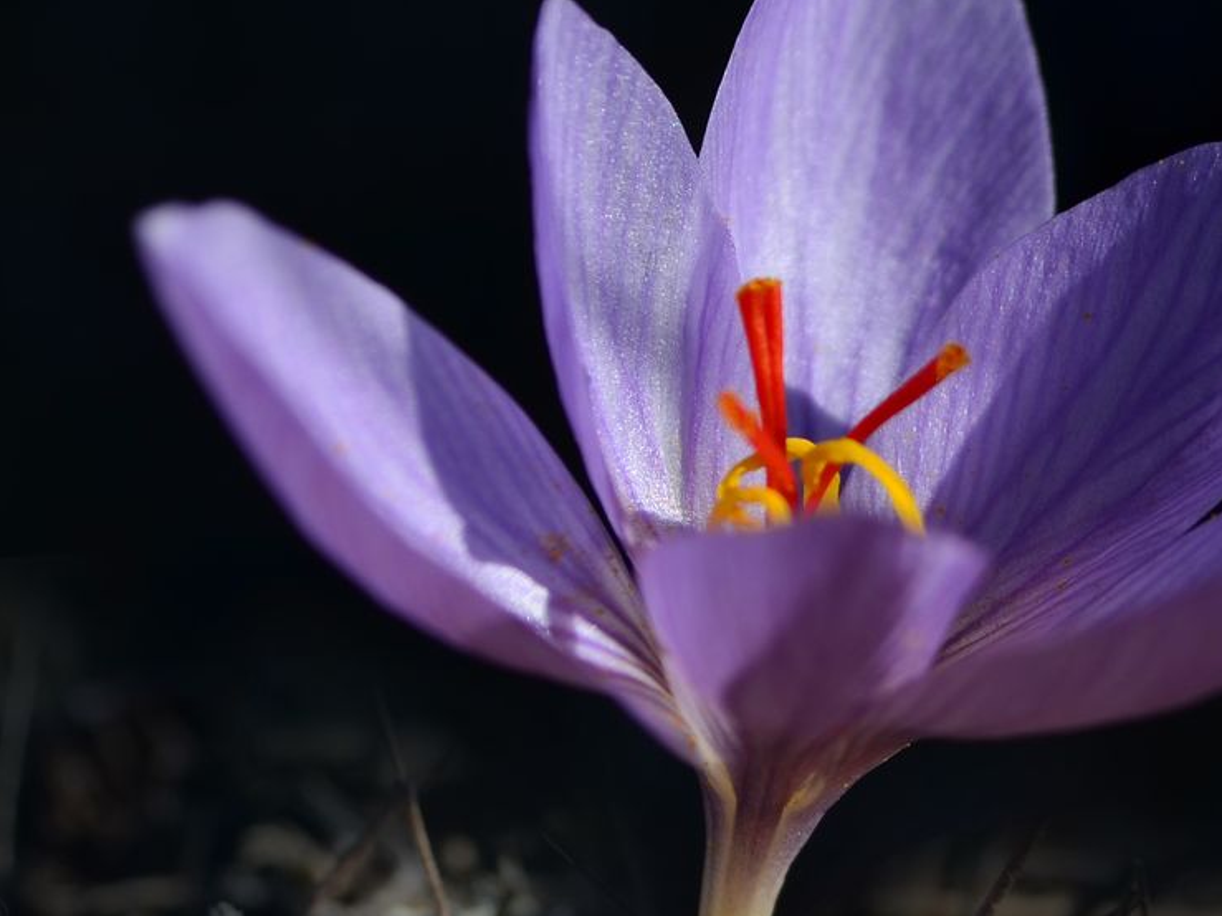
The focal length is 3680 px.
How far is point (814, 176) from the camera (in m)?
0.183
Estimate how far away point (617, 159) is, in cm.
17.0
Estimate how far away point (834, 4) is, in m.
0.182
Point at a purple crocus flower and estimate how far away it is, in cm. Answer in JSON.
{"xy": [834, 344], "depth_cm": 18.3}
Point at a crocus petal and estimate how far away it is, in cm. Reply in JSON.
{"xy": [877, 121], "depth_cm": 18.3}
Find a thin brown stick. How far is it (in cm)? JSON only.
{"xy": [440, 901], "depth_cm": 19.0}
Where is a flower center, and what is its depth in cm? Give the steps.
Pixel: (806, 457)
Endpoints: (741, 286), (916, 534)
Apparent size = sqrt((916 - 741)^2 + (534 - 286)^2) = 304 px
Actual size ≈ 1.4 cm
Depth = focal length * actual size / apparent size = 3680 * 1.4 / 304 = 16.9 cm
